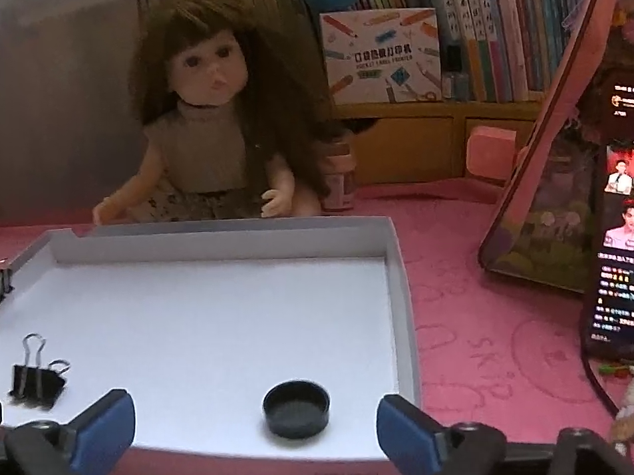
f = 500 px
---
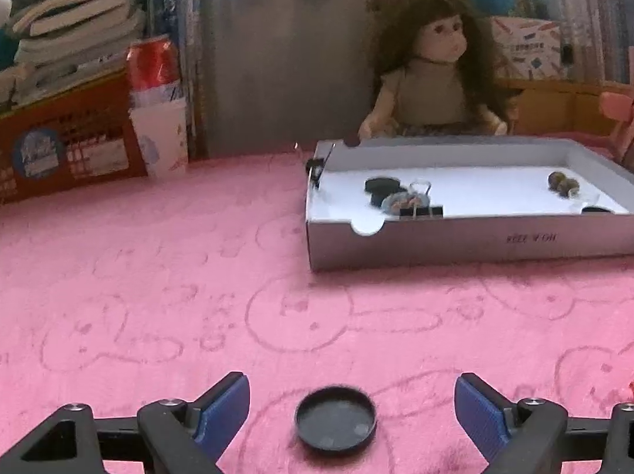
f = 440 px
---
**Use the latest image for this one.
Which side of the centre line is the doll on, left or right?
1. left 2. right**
2

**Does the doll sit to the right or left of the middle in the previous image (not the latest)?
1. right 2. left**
2

